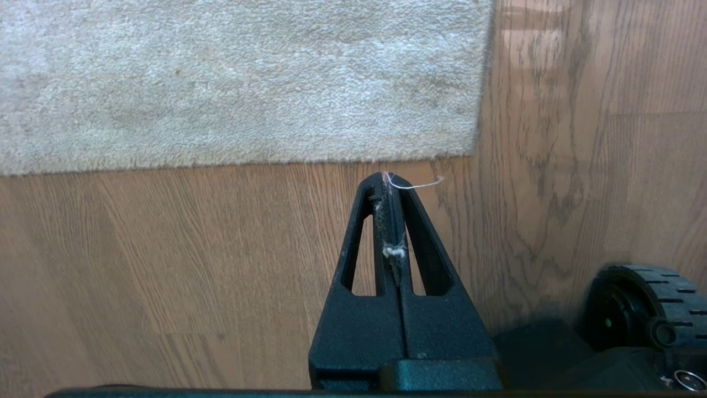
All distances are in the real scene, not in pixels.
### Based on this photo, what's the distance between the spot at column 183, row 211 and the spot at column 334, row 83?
270 millimeters.

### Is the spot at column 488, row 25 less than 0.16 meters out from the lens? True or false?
False.

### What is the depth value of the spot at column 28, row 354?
616 millimeters.

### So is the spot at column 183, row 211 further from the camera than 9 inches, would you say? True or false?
True.

